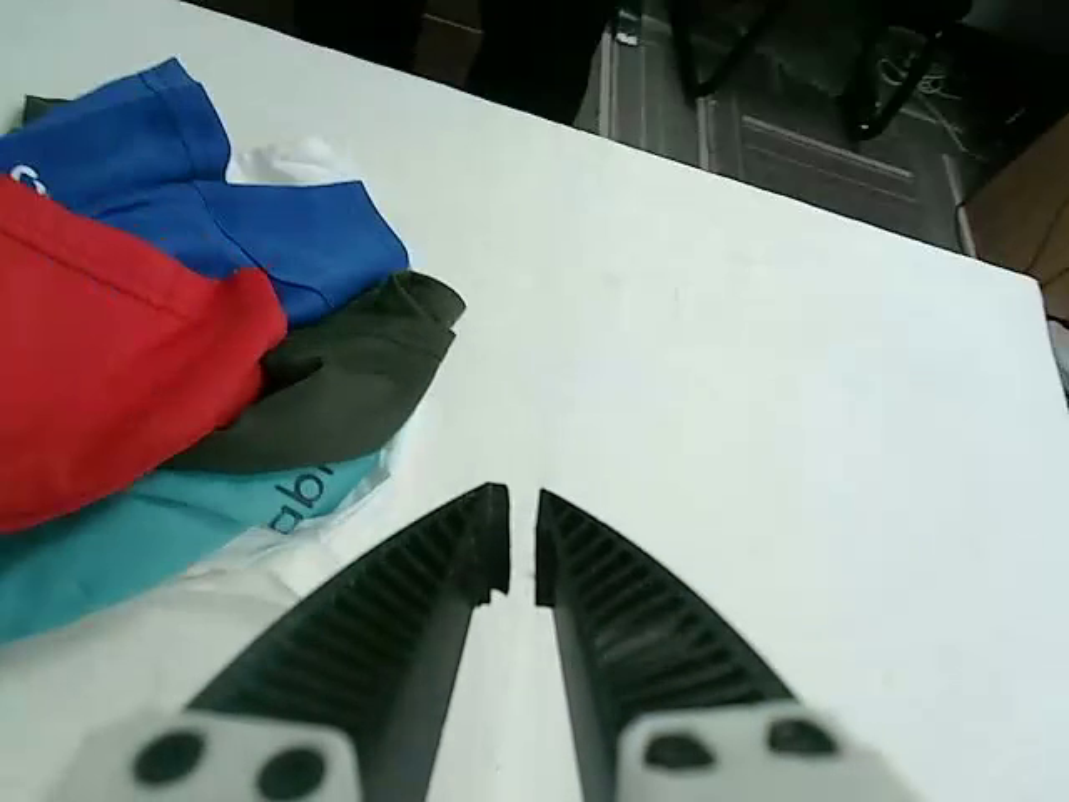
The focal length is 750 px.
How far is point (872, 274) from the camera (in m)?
0.515
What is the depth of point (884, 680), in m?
0.381
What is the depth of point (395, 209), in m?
0.430
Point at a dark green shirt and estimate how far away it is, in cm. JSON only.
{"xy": [336, 385], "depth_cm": 28.0}
